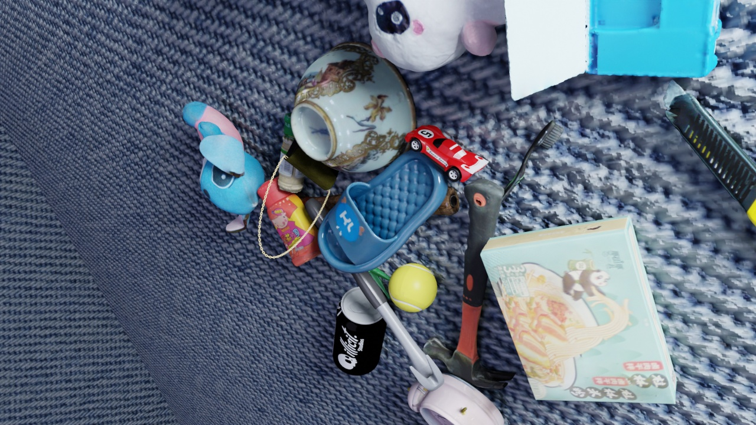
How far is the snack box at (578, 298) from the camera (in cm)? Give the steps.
Endpoints: (552, 228), (603, 401)
Actual span ≈ 18.5 cm
Span in the image = √((603 − 552)² + (401 − 228)²) = 180 px
Focal length ≈ 540 px
Depth = focal length × actual span / span in the image = 540 × 18.5 / 180 = 55.5 cm
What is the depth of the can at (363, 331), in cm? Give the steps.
Endpoints: (358, 287), (350, 374)
Actual span ≈ 14.0 cm
Span in the image = √((358 − 350)² + (374 − 287)²) = 87 px
Depth = focal length × actual span / span in the image = 540 × 14.0 / 87 = 86.9 cm
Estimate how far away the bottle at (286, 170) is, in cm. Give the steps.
Endpoints: (290, 113), (283, 190)
Actual span ≈ 10.9 cm
Span in the image = √((290 − 283)² + (190 − 113)²) = 77 px
Depth = focal length × actual span / span in the image = 540 × 10.9 / 77 = 76.4 cm
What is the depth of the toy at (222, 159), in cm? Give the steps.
Endpoints: (185, 104), (252, 210)
Actual span ≈ 20.2 cm
Span in the image = √((252 − 185)² + (210 − 104)²) = 125 px
Depth = focal length × actual span / span in the image = 540 × 20.2 / 125 = 87.3 cm
